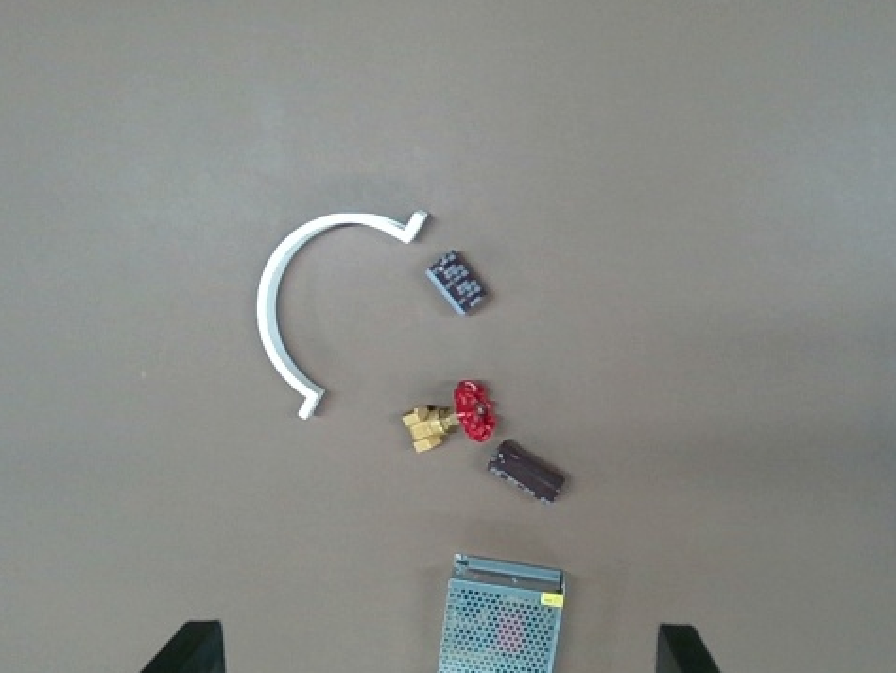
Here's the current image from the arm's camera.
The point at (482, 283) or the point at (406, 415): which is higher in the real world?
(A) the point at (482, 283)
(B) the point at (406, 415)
B
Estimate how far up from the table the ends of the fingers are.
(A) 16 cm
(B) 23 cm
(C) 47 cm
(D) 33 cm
C
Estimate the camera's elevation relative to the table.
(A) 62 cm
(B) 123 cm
A
